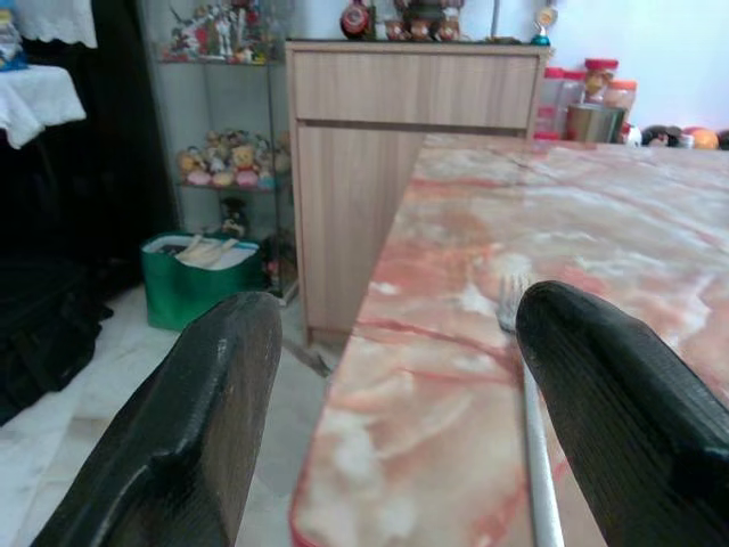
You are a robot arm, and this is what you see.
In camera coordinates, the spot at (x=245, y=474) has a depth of 7.7 centimeters.
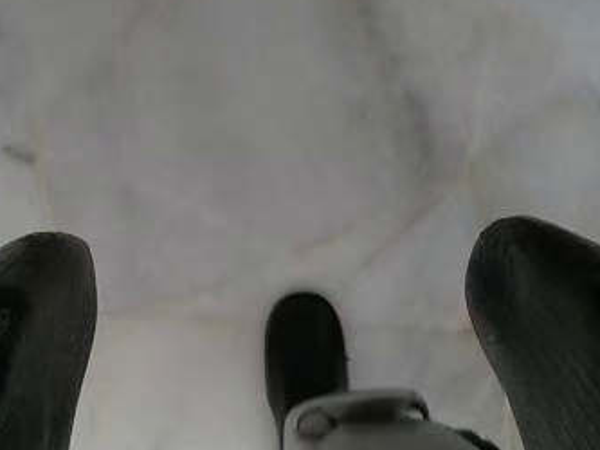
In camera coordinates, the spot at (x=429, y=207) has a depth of 67.9 centimeters.
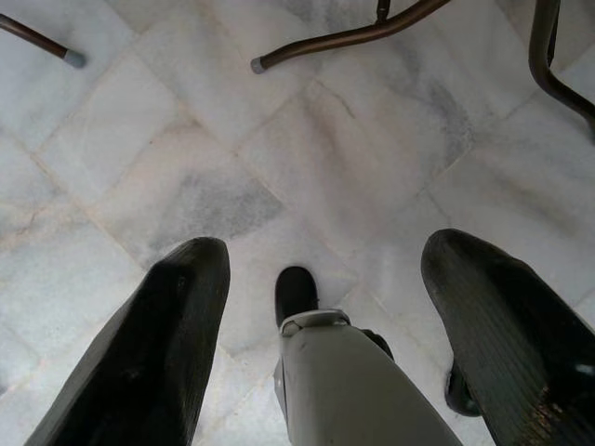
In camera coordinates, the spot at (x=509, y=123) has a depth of 68.0 centimeters.
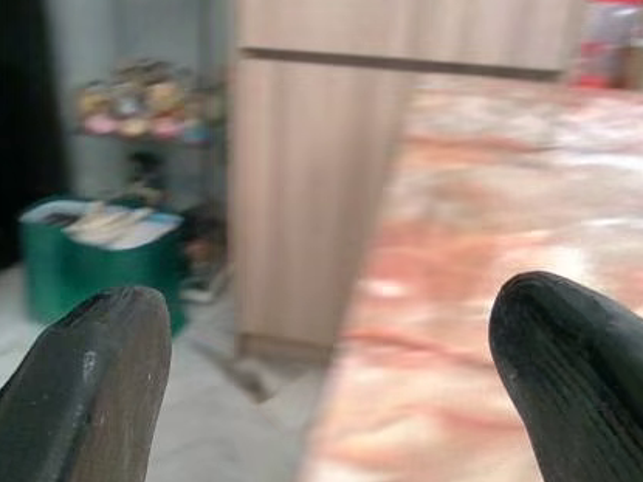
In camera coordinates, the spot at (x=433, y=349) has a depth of 28.2 centimeters.
